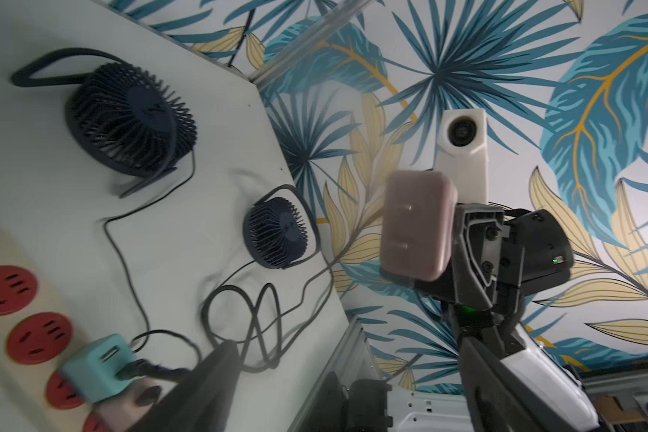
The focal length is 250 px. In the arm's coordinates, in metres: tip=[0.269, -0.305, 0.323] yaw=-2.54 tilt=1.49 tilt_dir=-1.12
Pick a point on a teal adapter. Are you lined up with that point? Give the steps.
Teal adapter: at (97, 367)
Spot straight below the gripper: left of the picture
Error right in the picture ≈ 0.002 m
Error up in the picture ≈ 0.041 m
Picture right, in the arm's axes = (cos(yaw), sin(yaw)) = (cos(-2.54), sin(-2.54)) = (-0.824, -0.566)
Picture up, in the arm's axes = (-sin(yaw), cos(yaw)) = (0.566, -0.824)
Move = error right · picture right + error up · picture up = 0.002 · (-0.824, -0.566) + 0.041 · (0.566, -0.824) = (0.022, -0.035) m
New position = tip + move = (0.269, -0.305) + (0.022, -0.035) = (0.291, -0.340) m
Distance to move = √(0.022² + (-0.035)²) = 0.041 m
Lined up (within 0.02 m)? 0.041 ≥ 0.02, so no
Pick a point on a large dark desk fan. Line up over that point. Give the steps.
Large dark desk fan: at (130, 116)
Spot straight below the gripper: left of the picture
Error right in the picture ≈ -0.128 m (measured in the arm's xy plane; from this camera angle, the point appears right of the landing spot)
Error up in the picture ≈ 0.262 m
Picture right, in the arm's axes = (cos(yaw), sin(yaw)) = (cos(-2.54), sin(-2.54)) = (-0.824, -0.566)
Picture up, in the arm's axes = (-sin(yaw), cos(yaw)) = (0.566, -0.824)
Move = error right · picture right + error up · picture up = -0.128 · (-0.824, -0.566) + 0.262 · (0.566, -0.824) = (0.254, -0.143) m
New position = tip + move = (0.269, -0.305) + (0.254, -0.143) = (0.523, -0.448) m
Distance to move = √(0.254² + (-0.143)²) = 0.291 m
Lined up before the move (within 0.02 m)? 0.291 ≥ 0.02, so no
